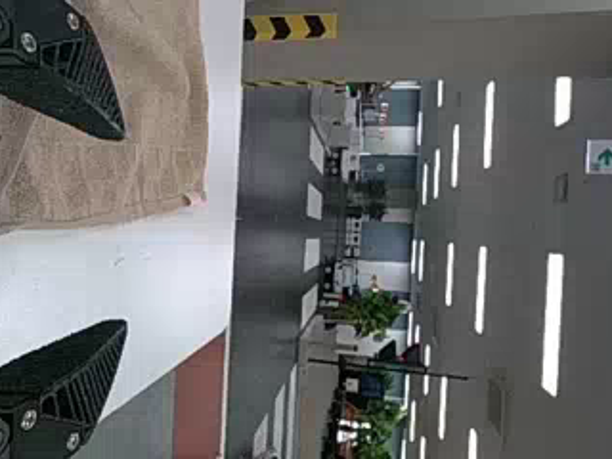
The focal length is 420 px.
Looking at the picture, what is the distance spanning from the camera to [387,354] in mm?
6581

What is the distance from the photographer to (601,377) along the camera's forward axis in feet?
10.011

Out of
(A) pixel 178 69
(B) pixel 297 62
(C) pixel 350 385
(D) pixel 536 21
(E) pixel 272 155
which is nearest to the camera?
(A) pixel 178 69

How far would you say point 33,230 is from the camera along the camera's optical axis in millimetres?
265

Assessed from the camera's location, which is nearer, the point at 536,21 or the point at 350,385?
the point at 536,21

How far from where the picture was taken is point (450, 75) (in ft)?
8.995

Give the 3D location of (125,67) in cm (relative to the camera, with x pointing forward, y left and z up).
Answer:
(35.0, 15.7, 14.0)

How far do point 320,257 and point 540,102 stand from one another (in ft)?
16.888

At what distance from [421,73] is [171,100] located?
103.13 inches

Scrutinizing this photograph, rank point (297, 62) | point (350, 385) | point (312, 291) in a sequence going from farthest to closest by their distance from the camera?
point (350, 385) → point (312, 291) → point (297, 62)

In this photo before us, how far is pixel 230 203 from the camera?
2.179 feet

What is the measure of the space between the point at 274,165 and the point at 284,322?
2.111 meters

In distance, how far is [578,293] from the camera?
3443mm

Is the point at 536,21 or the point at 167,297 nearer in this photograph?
the point at 167,297

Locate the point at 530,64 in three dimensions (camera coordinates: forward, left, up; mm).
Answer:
(2540, -1342, 992)

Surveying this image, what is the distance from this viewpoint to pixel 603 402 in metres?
3.017

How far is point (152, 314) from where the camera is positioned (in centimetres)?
44.0

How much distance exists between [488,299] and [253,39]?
500.9 centimetres

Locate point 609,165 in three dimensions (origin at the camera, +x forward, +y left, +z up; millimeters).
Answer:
(2810, -1983, 421)

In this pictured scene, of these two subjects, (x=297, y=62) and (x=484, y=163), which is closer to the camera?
(x=297, y=62)

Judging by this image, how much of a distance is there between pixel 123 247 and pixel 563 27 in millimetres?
2486

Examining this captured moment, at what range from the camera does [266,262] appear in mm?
4341

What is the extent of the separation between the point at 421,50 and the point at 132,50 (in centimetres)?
237.7
